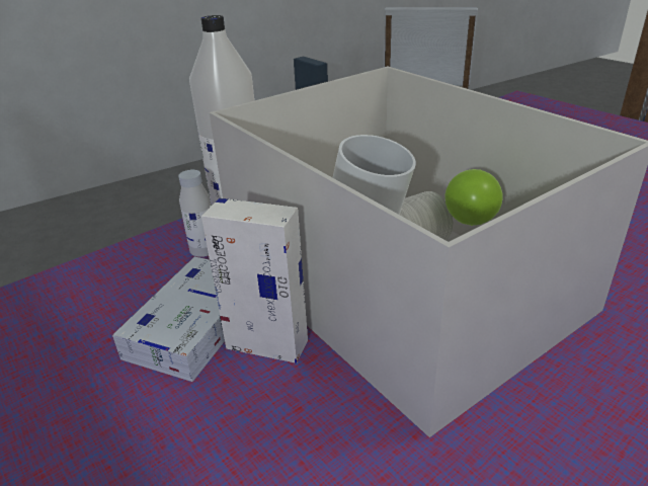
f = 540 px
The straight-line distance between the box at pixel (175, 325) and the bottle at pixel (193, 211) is 20.2 cm.
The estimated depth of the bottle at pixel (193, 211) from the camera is 76.2 cm.
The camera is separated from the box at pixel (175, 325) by 61.6 cm.
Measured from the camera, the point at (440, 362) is 47.3 cm away.
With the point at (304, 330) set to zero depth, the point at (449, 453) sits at -11.5 cm.
